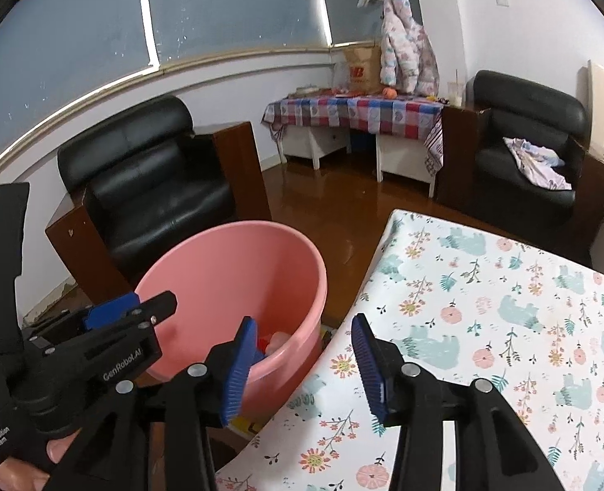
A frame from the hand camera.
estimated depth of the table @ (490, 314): 21 cm
